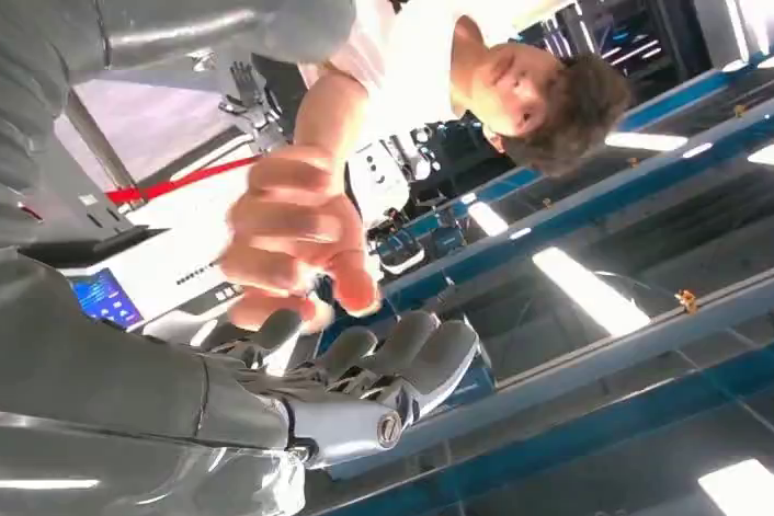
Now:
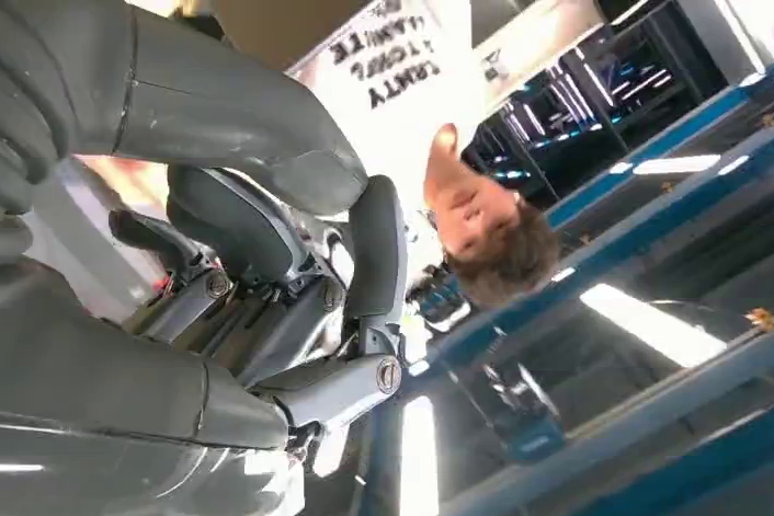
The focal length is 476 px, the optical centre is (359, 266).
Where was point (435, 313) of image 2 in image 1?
[391, 256]
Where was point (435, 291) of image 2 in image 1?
[394, 235]
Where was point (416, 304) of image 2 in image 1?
[373, 244]
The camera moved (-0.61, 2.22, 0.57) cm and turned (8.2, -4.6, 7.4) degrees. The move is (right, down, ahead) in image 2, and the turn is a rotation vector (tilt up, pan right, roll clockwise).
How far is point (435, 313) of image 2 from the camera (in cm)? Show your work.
Same point in image 1: (391, 256)
Lens distortion: small
Corrected for the turn = (391, 256) rotated by (-8.2, 4.6, -7.4) degrees = (433, 318)
Disparity in y = 318 - 313 = 5 px, too small to triangulate
Depth by eye ≈ 219.8 cm
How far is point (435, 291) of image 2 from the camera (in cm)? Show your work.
Same point in image 1: (394, 235)
Lens distortion: small
Corrected for the turn = (394, 235) rotated by (-8.2, 4.6, -7.4) degrees = (433, 296)
Disparity in y = 296 - 291 = 5 px, too small to triangulate
Depth by eye ≈ 219.6 cm
